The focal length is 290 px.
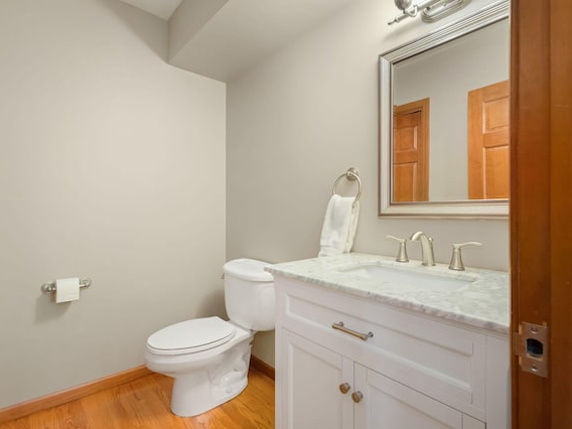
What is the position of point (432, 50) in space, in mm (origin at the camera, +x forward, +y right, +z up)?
(1192, 597, 668)

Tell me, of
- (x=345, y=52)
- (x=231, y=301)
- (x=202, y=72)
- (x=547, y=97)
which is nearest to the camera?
(x=547, y=97)

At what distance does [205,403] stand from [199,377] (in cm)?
16

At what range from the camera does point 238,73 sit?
7.00 feet

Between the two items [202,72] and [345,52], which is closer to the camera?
[345,52]

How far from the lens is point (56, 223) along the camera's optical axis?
162 centimetres

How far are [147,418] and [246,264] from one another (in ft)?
3.18

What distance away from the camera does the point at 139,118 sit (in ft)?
6.20

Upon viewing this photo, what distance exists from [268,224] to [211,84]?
121 cm

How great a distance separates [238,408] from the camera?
64.0 inches

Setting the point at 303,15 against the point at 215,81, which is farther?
the point at 215,81

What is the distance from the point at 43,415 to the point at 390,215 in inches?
83.0

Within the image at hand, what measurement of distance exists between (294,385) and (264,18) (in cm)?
174

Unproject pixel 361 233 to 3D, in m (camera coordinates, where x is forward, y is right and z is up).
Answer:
(1.42, 0.37, -0.09)

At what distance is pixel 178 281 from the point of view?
2.07 m

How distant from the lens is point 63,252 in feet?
5.38

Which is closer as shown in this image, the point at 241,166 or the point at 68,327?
the point at 68,327

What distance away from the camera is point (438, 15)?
1.14m

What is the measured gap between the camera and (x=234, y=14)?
148cm

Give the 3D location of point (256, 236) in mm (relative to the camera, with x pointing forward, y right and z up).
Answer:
(2019, -209, -151)

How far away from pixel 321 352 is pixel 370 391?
0.18m

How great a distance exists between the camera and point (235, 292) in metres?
1.73

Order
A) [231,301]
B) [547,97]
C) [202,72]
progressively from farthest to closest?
1. [202,72]
2. [231,301]
3. [547,97]
